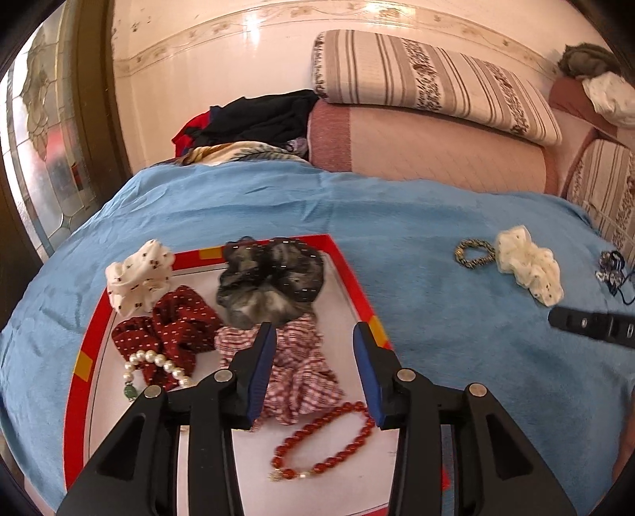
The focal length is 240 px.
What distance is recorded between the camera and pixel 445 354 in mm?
184

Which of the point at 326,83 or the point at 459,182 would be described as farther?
the point at 459,182

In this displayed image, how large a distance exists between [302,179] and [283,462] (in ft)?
1.599

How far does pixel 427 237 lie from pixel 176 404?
0.331 m

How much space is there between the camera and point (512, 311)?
21.0cm

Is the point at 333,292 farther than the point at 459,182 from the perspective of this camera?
No

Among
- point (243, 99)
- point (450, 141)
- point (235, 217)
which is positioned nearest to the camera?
point (235, 217)

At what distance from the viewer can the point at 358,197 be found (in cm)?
41.2

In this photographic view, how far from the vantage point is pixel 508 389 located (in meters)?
0.143

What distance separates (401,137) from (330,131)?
0.175m

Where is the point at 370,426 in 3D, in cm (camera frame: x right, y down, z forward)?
(3.7, 10.8, 13.5)

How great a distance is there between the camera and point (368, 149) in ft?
1.732

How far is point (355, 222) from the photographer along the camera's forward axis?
1.152 feet

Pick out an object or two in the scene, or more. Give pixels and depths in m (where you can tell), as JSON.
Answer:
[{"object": "pearl bracelet", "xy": [159, 363]}, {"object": "red bead bracelet", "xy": [326, 445]}, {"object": "dotted white scrunchie", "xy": [139, 274], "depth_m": 0.169}, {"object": "red-rimmed white tray", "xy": [344, 314], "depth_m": 0.217}, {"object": "pink bolster", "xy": [429, 147], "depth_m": 0.501}]

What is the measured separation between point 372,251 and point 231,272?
17.0 centimetres

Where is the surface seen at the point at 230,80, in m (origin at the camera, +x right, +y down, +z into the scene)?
(-0.313, -0.680, 0.661)

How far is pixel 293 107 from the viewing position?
60.3 cm

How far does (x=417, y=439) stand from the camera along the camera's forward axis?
0.155ft
